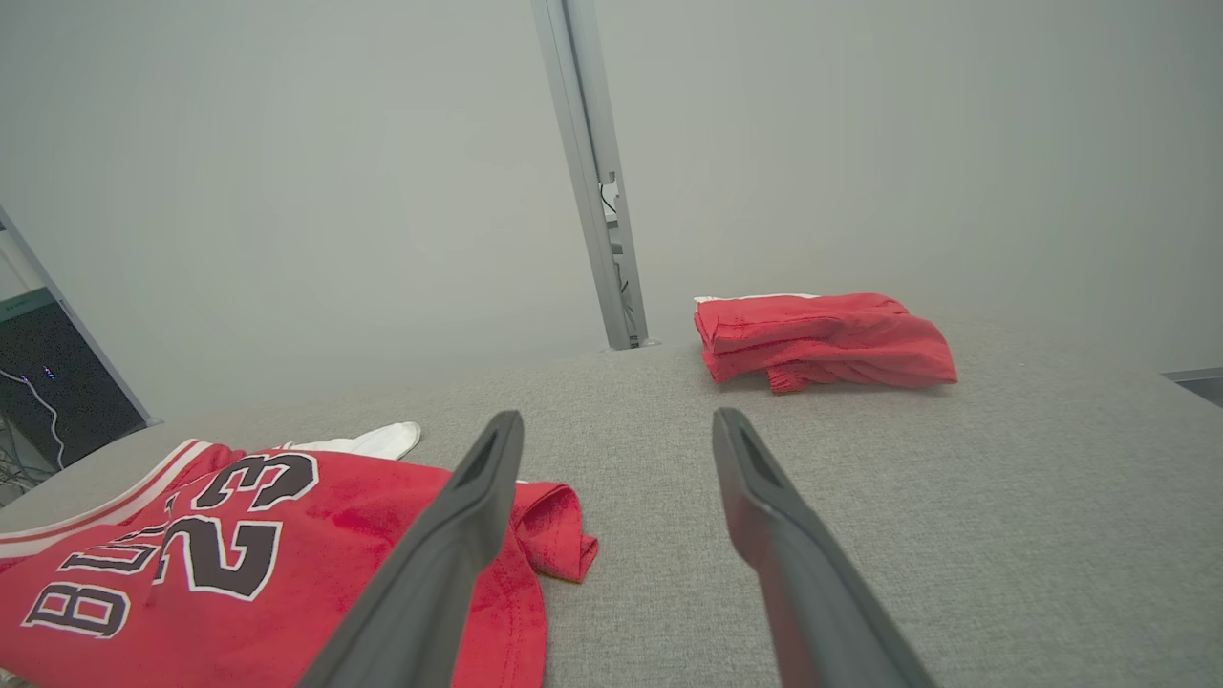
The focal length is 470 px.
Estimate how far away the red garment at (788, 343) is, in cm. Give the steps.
Actual size: about 15.6 cm
Endpoints: (704, 346), (943, 338)
Size in pixels = sqrt((943 - 704)^2 + (346 - 338)^2) = 239 px
Depth = focal length * actual size / size in pixels = 470 * 15.6 / 239 = 30.7 cm
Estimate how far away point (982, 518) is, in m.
0.21
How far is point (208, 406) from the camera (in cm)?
91.0
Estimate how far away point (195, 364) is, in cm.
86.5
